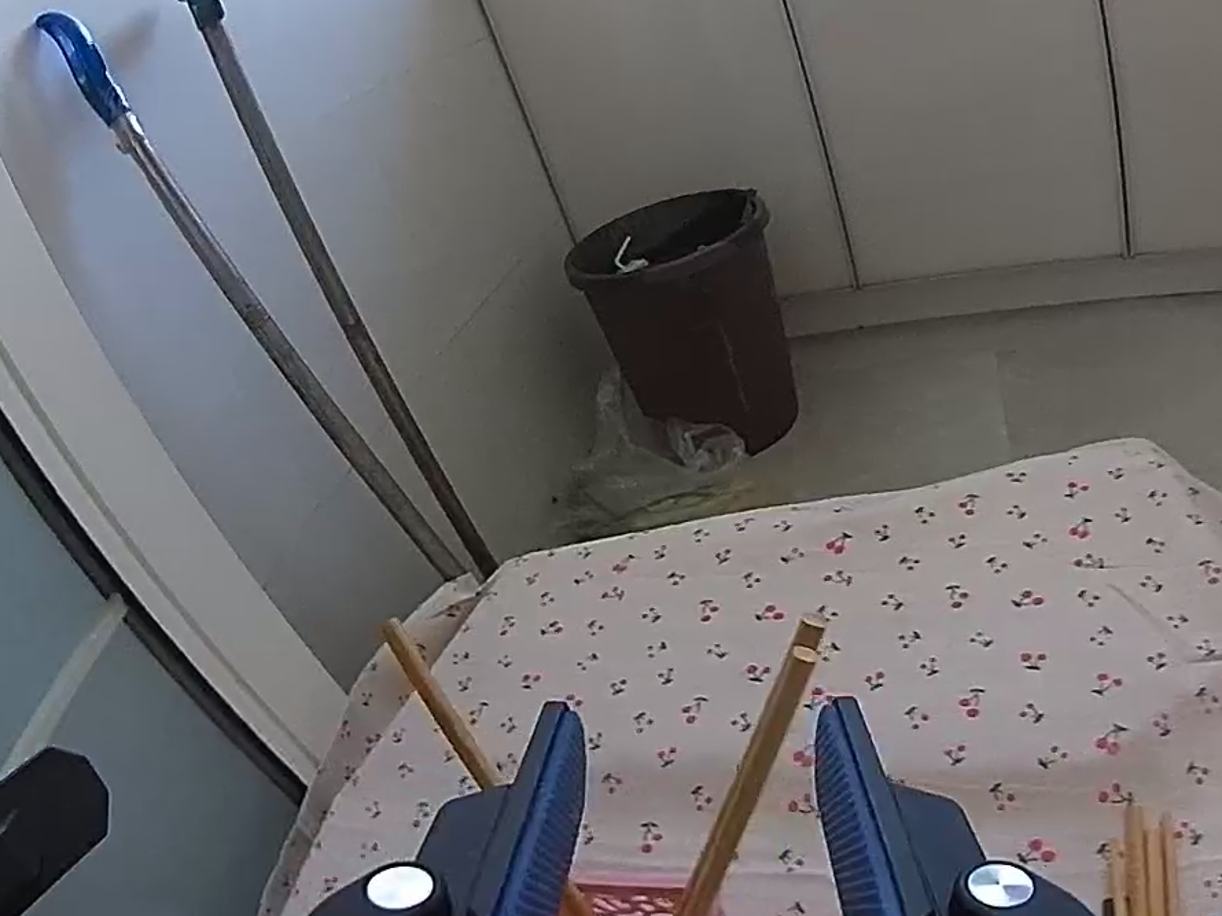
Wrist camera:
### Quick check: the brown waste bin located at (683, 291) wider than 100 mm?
Yes.

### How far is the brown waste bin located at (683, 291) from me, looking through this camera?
922 mm.

